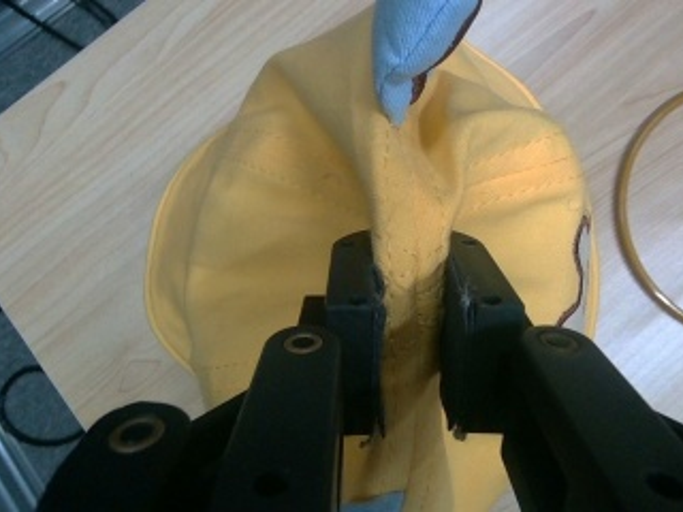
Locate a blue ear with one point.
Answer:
(417, 50)

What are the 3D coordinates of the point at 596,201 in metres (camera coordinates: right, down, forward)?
(0.154, -0.033, 0.273)

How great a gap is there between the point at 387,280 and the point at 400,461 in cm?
3.8

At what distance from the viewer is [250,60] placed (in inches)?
11.90

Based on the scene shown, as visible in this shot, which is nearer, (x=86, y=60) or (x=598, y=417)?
(x=598, y=417)

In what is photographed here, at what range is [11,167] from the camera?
314mm

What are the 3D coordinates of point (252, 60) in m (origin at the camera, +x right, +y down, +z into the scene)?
(-0.057, -0.127, 0.302)

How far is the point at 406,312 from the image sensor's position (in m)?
0.091

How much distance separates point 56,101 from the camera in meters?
0.314

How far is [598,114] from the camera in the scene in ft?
0.908

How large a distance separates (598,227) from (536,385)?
9.66 inches

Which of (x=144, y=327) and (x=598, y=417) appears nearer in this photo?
(x=598, y=417)

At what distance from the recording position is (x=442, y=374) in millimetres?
92

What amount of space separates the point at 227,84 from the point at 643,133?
0.854ft

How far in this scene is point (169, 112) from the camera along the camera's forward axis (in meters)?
0.306

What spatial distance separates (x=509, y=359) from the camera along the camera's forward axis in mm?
77

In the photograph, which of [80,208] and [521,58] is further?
[80,208]

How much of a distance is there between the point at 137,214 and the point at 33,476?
91.6cm
